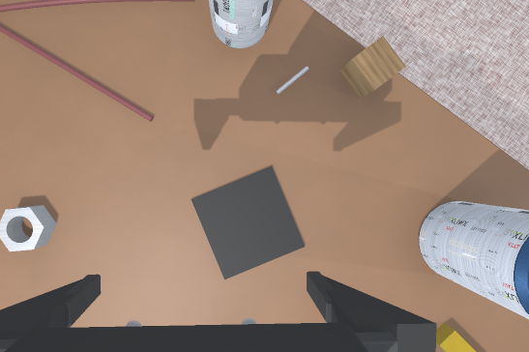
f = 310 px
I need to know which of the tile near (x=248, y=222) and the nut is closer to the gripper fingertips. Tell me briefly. Of the tile near (x=248, y=222) and the nut, the fingers are closer to the tile.
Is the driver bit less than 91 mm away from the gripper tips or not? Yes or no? No.
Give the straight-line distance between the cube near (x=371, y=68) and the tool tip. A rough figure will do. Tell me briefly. The cube near (x=371, y=68) lies roughly 227 mm from the fingertips.
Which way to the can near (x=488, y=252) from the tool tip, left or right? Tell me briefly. Measured against the claw, the can near (x=488, y=252) lies right.
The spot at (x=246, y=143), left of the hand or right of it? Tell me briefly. For alignment with the spot at (x=246, y=143), the direction of travel is right.
